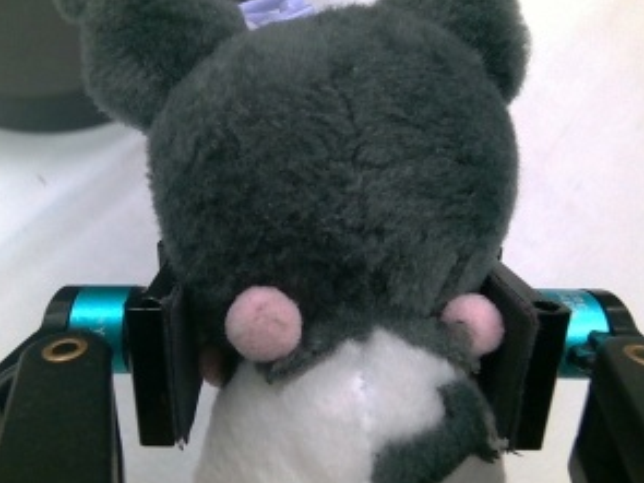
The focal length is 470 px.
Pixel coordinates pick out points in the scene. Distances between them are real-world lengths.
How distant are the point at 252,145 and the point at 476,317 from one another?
0.147ft

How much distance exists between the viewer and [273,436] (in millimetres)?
67

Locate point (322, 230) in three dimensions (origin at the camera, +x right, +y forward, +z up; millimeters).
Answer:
(0, 68, 2)

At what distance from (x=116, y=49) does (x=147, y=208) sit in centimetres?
14.1

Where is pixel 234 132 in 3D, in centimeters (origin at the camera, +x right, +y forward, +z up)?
(-1.3, 6.8, 1.6)

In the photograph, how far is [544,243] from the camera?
245 millimetres

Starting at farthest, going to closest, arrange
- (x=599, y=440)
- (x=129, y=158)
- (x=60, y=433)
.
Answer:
(x=129, y=158) → (x=599, y=440) → (x=60, y=433)

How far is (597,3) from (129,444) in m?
0.358

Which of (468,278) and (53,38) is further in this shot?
(53,38)

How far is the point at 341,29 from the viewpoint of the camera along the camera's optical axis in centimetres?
7.2

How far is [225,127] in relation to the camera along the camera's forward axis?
0.069 meters

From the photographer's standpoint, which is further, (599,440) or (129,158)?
(129,158)

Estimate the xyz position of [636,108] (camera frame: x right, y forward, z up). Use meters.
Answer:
(0.179, 0.288, 0.077)

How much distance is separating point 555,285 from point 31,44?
0.276m

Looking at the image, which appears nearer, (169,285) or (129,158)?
(169,285)

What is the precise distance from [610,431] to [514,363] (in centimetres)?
1.5

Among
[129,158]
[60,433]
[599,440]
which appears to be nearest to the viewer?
[60,433]

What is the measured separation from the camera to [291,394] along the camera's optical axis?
6.8cm

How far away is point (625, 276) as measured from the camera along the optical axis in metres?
0.251

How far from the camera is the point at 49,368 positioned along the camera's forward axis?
6.0cm

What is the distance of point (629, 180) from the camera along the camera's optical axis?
27.0 cm

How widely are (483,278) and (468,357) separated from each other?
15 millimetres

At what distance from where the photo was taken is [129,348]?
0.074m
